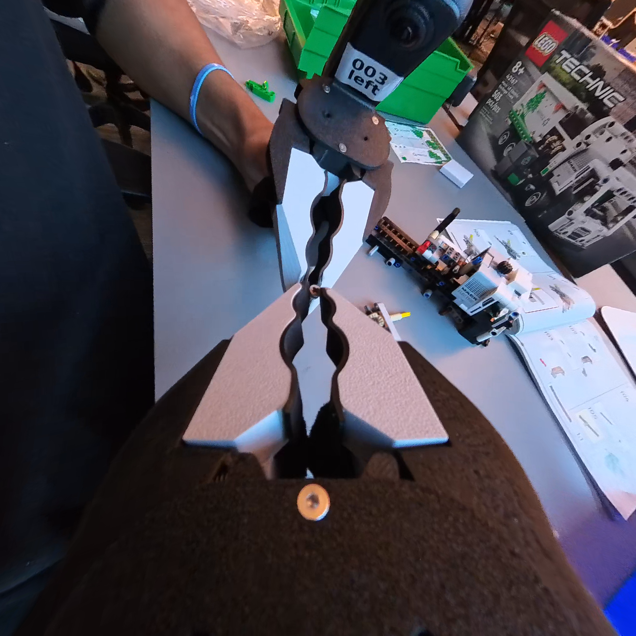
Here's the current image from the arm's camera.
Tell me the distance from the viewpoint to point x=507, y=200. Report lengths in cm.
49.6 cm

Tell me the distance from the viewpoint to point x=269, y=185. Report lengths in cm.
18.4 cm

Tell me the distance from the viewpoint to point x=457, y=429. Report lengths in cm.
6.6 cm

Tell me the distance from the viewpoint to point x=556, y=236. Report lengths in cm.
45.1 cm

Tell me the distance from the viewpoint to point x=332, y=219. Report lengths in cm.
18.5 cm

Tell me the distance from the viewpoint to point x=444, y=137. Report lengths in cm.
53.8 cm

